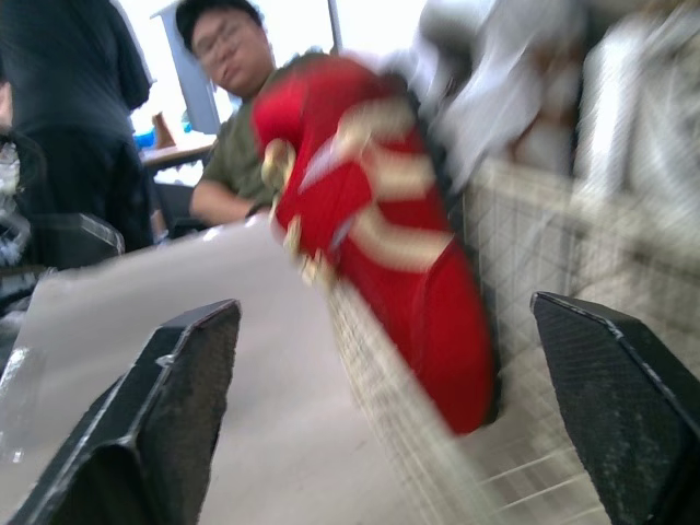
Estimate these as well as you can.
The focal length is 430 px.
Operator: How far away does point (273, 489) sit from the point where this was shot?
[A] 5.0 cm [B] 10.1 cm [C] 40.5 cm [D] 20.2 cm
Robot: [D] 20.2 cm
Operator: Find the depth of point (591, 139).
[A] 5.2 cm [B] 8.6 cm [C] 3.1 cm [D] 14.3 cm
Robot: [D] 14.3 cm
Operator: Next: point (671, 385) or point (370, 159), which is closer to the camera?
[A] point (671, 385) [B] point (370, 159)
Robot: [A] point (671, 385)
Operator: How far are point (370, 159) and point (222, 151) from each other?
[A] 87.3 cm [B] 186.7 cm [C] 40.8 cm [D] 399.1 cm
Robot: [A] 87.3 cm
Operator: Quick one: how much further out is point (222, 151) than point (342, 480)?
[A] 75.0 cm [B] 140.1 cm
Robot: [A] 75.0 cm
Operator: How far away does point (667, 364) sit from the point where this was shot?
[A] 4.4 cm [B] 6.5 cm [C] 9.5 cm [D] 14.0 cm
Robot: [B] 6.5 cm
Operator: How far apart are point (591, 139) and point (342, 480) in real space, point to point?
[A] 8.2 cm [B] 17.6 cm
Robot: [B] 17.6 cm
